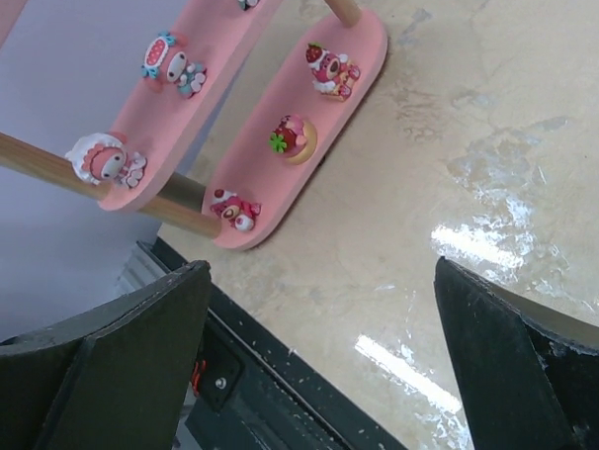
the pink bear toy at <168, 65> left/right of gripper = left
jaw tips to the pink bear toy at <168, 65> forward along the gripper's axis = 10 inches
